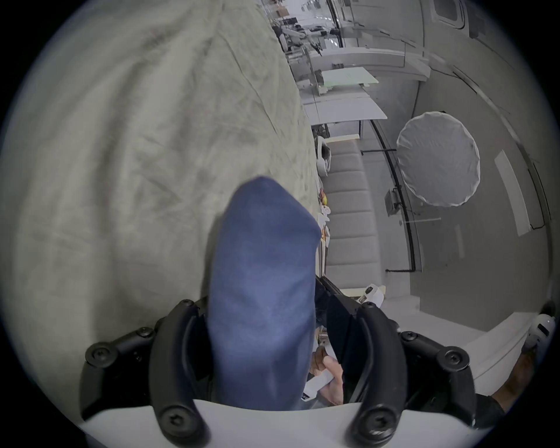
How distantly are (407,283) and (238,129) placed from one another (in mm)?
6928

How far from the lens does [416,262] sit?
178.63 inches

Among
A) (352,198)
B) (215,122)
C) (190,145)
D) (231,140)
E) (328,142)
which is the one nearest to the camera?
(190,145)

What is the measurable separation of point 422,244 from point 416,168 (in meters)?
5.383

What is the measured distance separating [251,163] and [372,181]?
7.512 metres

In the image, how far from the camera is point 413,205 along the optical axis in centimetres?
505.7

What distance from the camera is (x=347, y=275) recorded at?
0.904m

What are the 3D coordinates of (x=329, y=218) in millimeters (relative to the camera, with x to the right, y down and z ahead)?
(317, -43, 1030)

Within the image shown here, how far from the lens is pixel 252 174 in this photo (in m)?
0.214

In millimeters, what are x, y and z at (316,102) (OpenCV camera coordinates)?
(775, -2560, 2804)

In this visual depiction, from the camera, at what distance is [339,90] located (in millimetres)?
2774

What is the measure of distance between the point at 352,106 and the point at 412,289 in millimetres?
6168

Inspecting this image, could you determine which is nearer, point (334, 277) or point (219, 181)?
point (219, 181)

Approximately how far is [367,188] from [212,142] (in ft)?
3.629

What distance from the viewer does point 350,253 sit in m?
0.932

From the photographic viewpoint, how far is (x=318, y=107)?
2.707 meters

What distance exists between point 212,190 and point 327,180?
42.30 inches

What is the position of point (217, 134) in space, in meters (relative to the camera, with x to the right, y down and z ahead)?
(-0.063, -0.092, 0.145)

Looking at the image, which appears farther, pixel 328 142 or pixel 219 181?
pixel 328 142

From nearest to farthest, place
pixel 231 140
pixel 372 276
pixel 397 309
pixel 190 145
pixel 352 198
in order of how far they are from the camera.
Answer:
pixel 190 145 < pixel 231 140 < pixel 372 276 < pixel 352 198 < pixel 397 309

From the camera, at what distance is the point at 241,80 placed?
0.186m

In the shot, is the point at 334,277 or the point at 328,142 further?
the point at 328,142

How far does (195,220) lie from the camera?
0.121m
